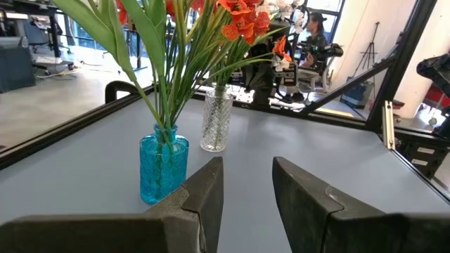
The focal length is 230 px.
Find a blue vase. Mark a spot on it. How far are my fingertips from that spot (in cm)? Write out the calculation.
Where the fingertips would meet: at (248, 168), depth ≈ 11.0 cm
Blue vase: at (164, 151), depth ≈ 29.1 cm
Forward = object depth - fingertip depth = 29.1 - 11.0 = 18.1 cm
Right of the fingertips ≈ -9.0 cm
Down from the fingertips ≈ 1.0 cm
Distance = √(forward² + right² + down²) = √(18.1² + (-9.0)² + 1.0²) = 20.2 cm
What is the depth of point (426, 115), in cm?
402.6
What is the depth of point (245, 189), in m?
0.370
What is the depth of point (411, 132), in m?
0.731
